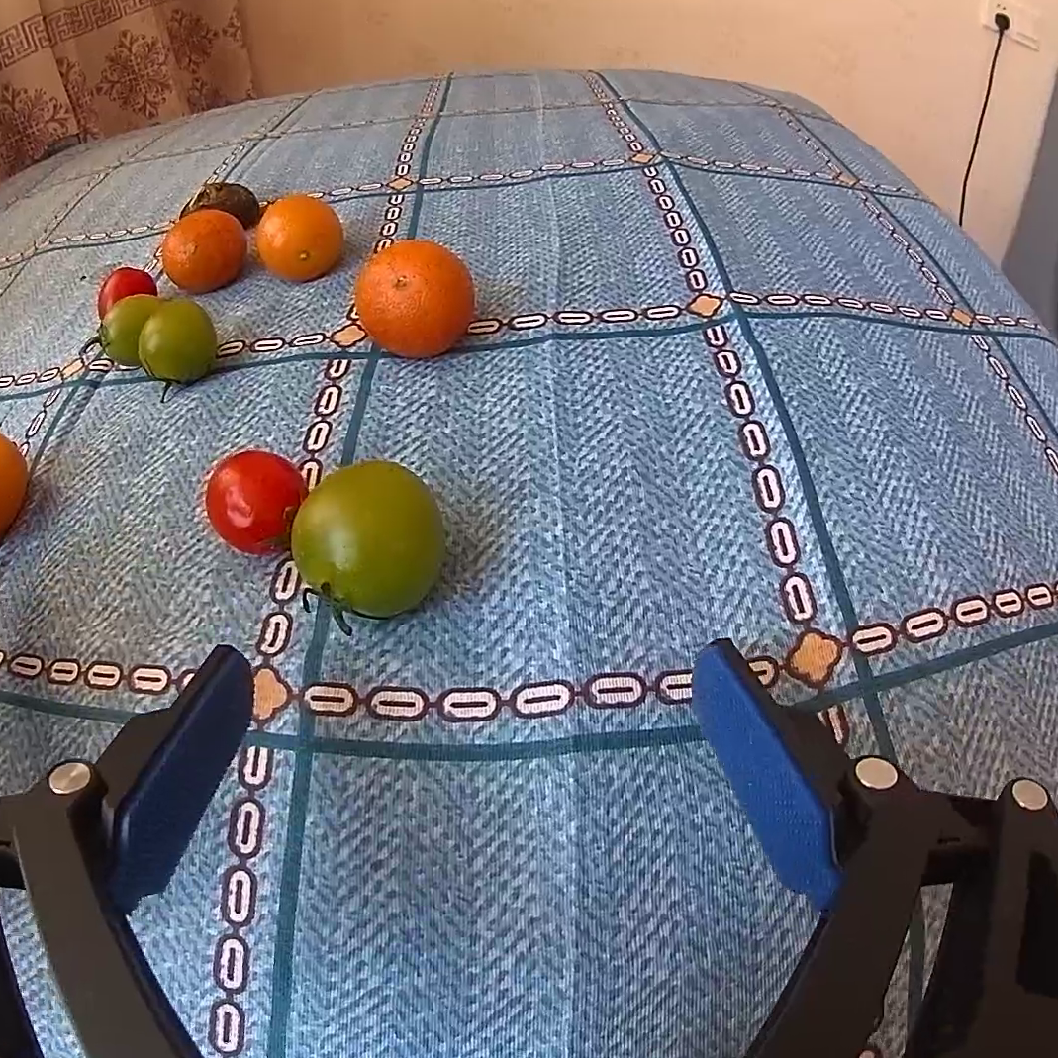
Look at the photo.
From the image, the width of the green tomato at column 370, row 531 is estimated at 1.3 inches.
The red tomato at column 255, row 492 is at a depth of 5.6 inches.
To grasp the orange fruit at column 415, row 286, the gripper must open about 1.5 inches.
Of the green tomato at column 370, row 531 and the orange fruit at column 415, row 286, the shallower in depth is the green tomato.
